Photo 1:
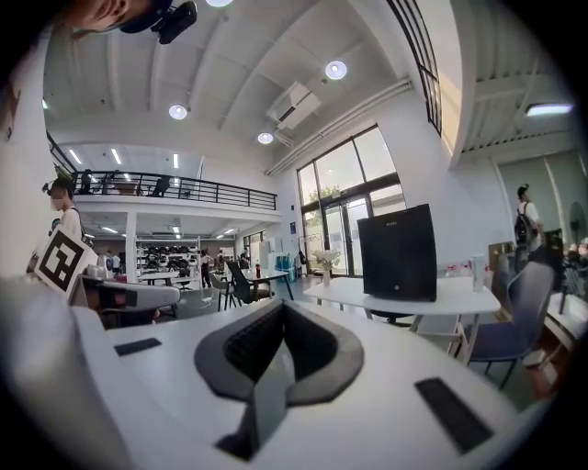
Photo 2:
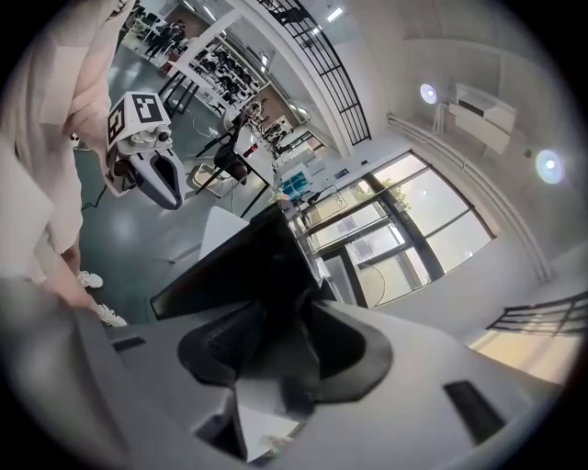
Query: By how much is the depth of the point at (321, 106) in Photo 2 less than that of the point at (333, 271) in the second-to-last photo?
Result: 4.5 ft
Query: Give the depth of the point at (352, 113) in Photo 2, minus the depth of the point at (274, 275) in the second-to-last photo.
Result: 4.4 ft
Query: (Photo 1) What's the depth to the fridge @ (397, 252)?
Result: 2.0 ft
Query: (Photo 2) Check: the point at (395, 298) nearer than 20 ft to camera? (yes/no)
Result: Yes
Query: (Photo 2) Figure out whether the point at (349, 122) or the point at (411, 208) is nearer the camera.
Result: The point at (411, 208)
